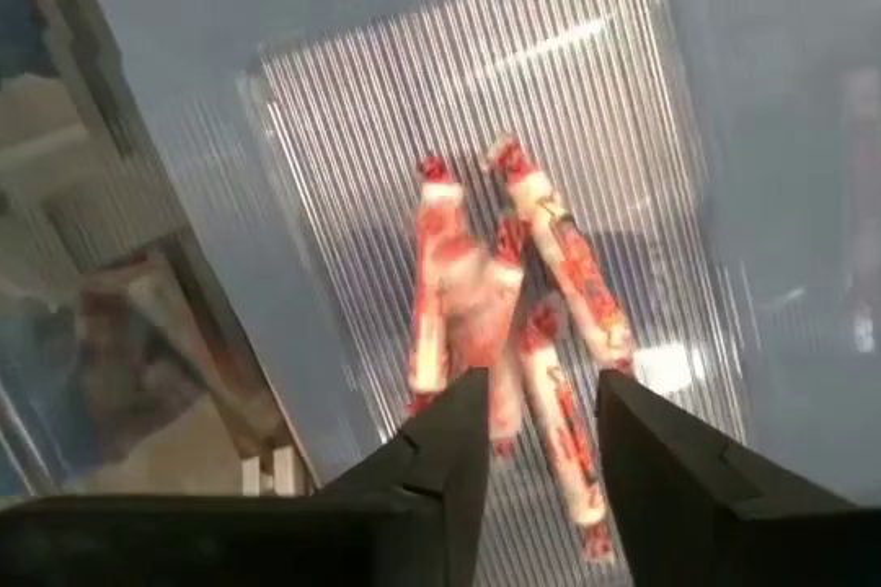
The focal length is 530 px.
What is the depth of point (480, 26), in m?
0.154
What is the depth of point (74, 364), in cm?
17.0
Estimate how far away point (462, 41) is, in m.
0.154
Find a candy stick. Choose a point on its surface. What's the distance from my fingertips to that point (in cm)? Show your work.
Where the fingertips would meet: at (549, 385), depth ≈ 10.9 cm
Candy stick: at (565, 251), depth ≈ 15.7 cm
Ahead = object depth − fingertip depth = 15.7 − 10.9 = 4.8 cm
Right of the fingertips ≈ 0.9 cm
Down from the fingertips ≈ -3.1 cm
Distance = √(ahead² + right² + down²) = √(4.8² + 0.9² + (-3.1)²) = 5.8 cm
